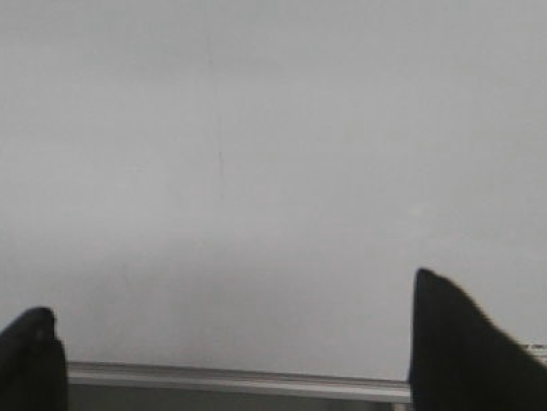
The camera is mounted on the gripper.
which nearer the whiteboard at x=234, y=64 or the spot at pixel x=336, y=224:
the whiteboard at x=234, y=64
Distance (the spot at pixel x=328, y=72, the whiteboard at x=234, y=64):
4 centimetres
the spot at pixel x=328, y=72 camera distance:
29 centimetres
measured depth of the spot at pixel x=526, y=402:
8 centimetres
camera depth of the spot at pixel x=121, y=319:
38 centimetres
